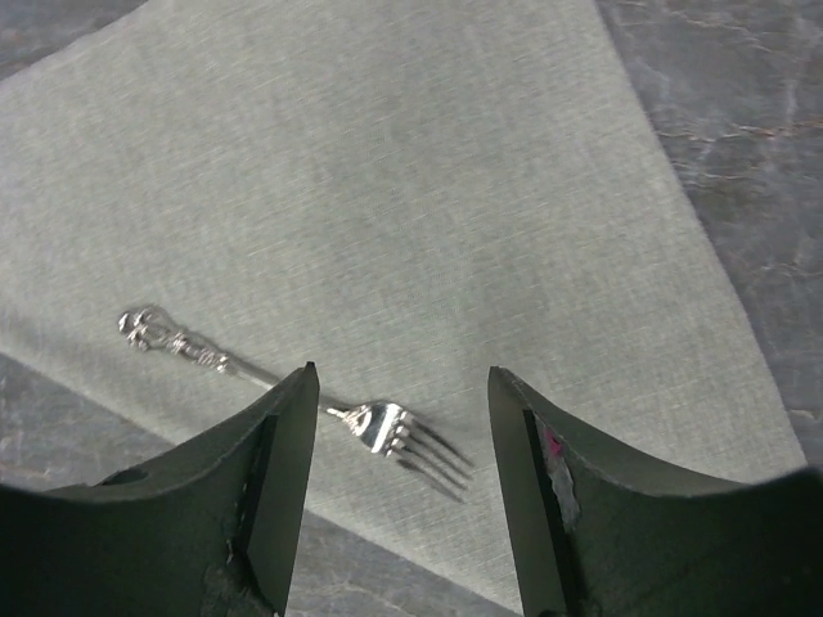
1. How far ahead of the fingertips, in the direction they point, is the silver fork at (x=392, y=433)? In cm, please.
3.7
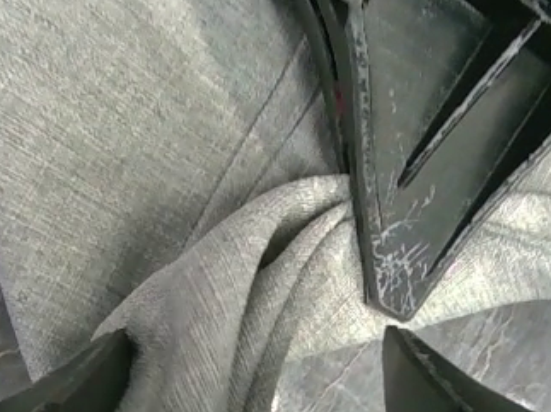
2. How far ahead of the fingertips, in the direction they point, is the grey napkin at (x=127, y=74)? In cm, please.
6.6
